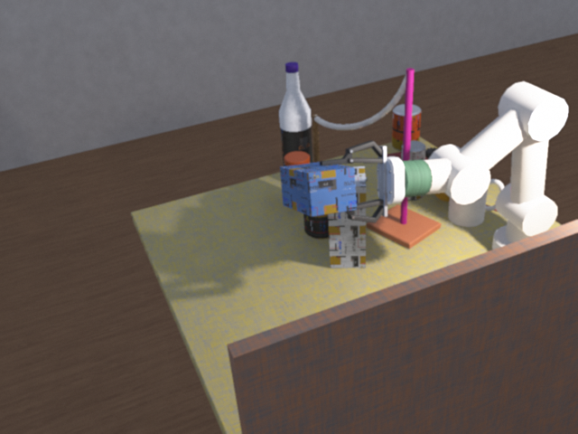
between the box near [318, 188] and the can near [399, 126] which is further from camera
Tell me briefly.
Looks like the can.
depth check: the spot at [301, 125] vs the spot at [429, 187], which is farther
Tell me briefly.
The farther one is the spot at [301, 125].
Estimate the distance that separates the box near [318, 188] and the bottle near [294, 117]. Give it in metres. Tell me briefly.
Best guess: 0.53 meters.
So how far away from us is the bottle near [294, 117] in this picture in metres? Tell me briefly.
About 1.39 meters from the camera.
